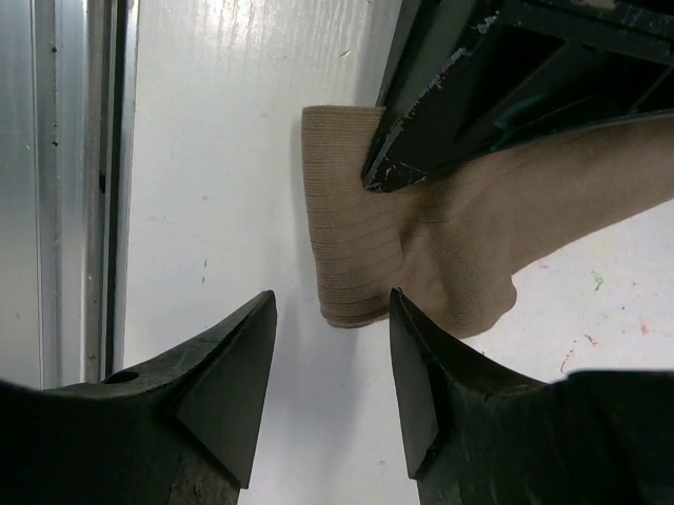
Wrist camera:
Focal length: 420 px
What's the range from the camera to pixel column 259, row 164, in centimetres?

16.9 centimetres

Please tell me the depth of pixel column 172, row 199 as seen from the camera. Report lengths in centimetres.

17.1 centimetres

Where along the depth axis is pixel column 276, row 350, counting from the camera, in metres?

0.196 metres

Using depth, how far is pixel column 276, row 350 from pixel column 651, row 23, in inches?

6.9 inches

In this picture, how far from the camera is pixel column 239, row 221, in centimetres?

17.6 centimetres

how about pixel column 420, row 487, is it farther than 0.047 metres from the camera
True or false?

true

